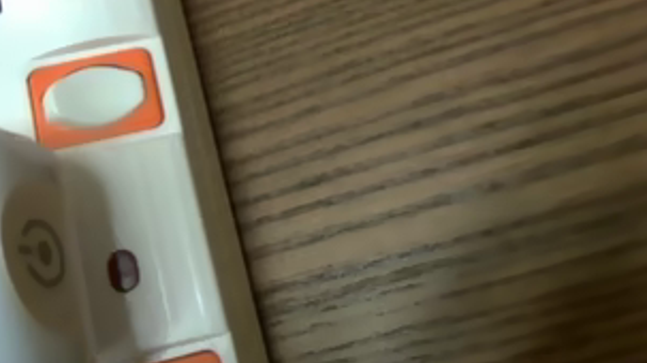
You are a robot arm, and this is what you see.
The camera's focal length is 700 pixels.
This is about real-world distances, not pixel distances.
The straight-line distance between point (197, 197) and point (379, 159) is 0.035 m.
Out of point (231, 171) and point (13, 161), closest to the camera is point (13, 161).
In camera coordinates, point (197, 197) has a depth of 0.118 m.
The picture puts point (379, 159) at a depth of 0.132 m.
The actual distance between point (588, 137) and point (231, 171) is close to 0.067 m.
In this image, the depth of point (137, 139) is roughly 0.119 m.
